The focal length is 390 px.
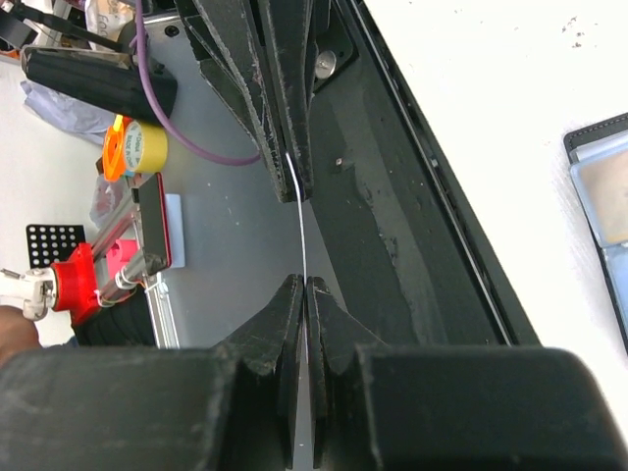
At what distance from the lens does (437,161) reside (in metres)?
0.336

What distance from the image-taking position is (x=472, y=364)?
3.3 cm

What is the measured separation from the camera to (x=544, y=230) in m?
0.278

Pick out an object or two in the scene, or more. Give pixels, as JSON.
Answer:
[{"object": "card", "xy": [302, 234]}]

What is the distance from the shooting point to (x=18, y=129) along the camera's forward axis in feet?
7.471

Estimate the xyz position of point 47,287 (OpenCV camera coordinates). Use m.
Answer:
(-0.580, 0.118, 0.837)

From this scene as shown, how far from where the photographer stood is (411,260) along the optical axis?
35.1 centimetres

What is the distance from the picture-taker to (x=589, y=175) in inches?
9.87

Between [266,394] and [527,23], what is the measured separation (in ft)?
1.115

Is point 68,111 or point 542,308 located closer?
point 542,308

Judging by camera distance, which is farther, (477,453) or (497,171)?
(497,171)

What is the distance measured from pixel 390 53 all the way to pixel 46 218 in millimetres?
2361

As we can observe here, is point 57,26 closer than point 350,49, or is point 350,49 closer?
point 350,49

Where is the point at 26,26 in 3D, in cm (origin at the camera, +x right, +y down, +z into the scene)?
(-47.8, -34.8, 64.0)

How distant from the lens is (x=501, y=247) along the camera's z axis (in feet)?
0.978

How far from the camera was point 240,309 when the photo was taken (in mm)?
529

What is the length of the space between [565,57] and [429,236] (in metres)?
0.164

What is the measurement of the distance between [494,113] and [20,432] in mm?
338
